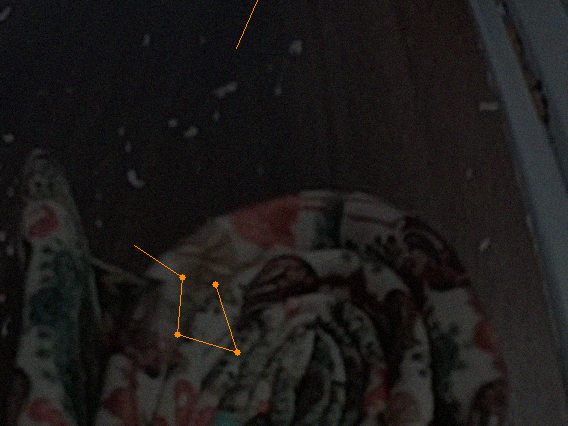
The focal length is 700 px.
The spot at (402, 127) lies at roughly 21.0 centimeters from the camera.
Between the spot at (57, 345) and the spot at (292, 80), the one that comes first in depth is the spot at (57, 345).
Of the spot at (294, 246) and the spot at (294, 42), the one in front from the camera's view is the spot at (294, 246).
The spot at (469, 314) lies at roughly 8.9 centimeters from the camera.
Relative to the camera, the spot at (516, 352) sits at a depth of 15.8 centimeters.
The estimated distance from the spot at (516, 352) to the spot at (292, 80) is 11.4 centimeters.
